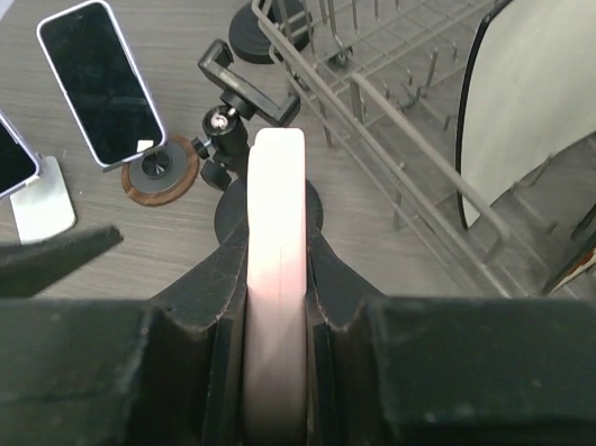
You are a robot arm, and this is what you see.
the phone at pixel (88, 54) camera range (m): 0.41
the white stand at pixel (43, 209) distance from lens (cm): 50
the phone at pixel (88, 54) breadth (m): 0.07
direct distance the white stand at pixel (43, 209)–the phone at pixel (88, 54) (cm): 20
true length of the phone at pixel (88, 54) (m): 0.15
